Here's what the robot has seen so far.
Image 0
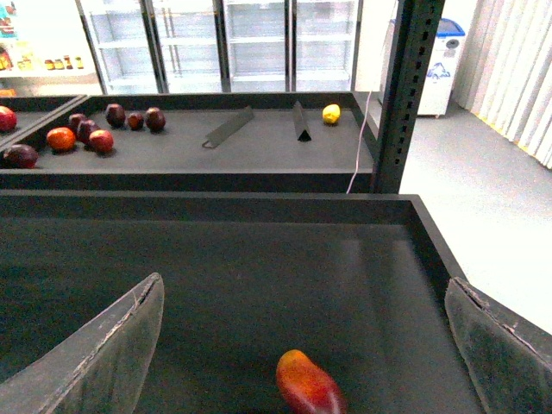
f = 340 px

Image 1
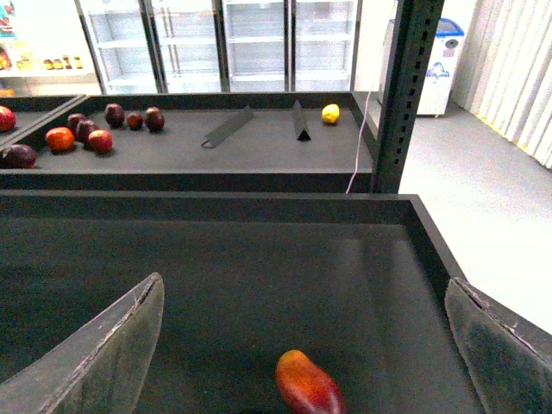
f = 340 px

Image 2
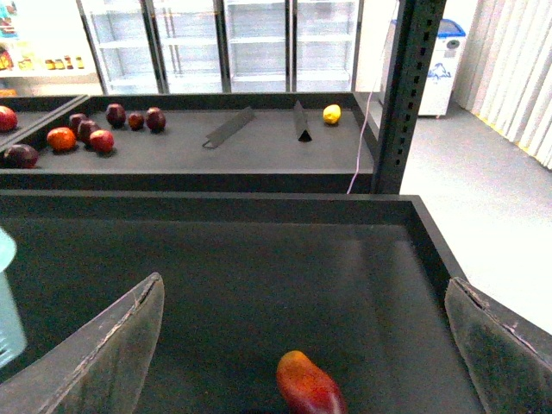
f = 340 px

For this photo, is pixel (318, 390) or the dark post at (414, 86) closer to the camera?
Pixel (318, 390).

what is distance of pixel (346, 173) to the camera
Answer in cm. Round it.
About 87 cm.

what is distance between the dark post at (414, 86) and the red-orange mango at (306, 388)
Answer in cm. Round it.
About 57 cm.

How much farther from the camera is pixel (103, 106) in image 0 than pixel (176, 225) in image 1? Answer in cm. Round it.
70 cm.

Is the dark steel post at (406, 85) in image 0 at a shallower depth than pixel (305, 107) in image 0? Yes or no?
Yes.

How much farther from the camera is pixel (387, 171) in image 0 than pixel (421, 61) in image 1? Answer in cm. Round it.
15 cm.

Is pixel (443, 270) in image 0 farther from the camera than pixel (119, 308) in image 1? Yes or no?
Yes.

